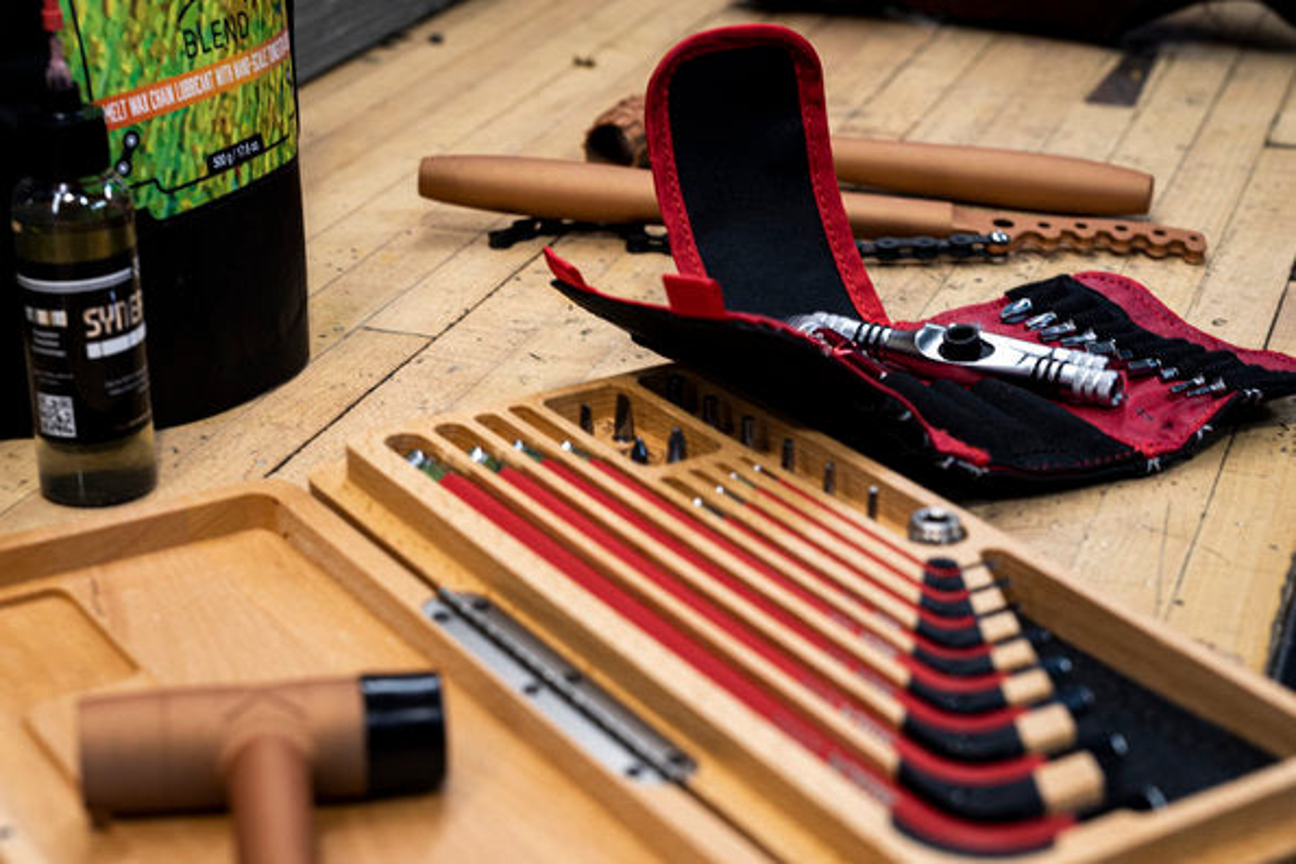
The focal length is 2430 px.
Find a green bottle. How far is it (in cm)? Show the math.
Position in the image: (81, 316)
Edges: (64, 94), (99, 503)
Apparent size = √((99 − 64)² + (503 − 94)²) = 410 px
True size ≈ 14.3 cm
Depth = focal length × true size / apparent size = 2430 × 14.3 / 410 = 84.8 cm
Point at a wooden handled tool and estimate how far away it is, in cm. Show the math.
Position in the image: (863, 207)
Edges: (419, 175), (1203, 247)
Apparent size = √((1203 − 419)² + (247 − 175)²) = 787 px
True size ≈ 38.4 cm
Depth = focal length × true size / apparent size = 2430 × 38.4 / 787 = 118.6 cm
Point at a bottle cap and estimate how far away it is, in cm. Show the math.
Position in the image: (70, 138)
Edges: (66, 90), (75, 175)
Apparent size = √((75 − 66)² + (175 − 90)²) = 85 px
True size ≈ 2.9 cm
Depth = focal length × true size / apparent size = 2430 × 2.9 / 85 = 82.9 cm
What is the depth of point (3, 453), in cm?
95.2
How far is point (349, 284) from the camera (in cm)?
113.9
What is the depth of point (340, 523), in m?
0.835
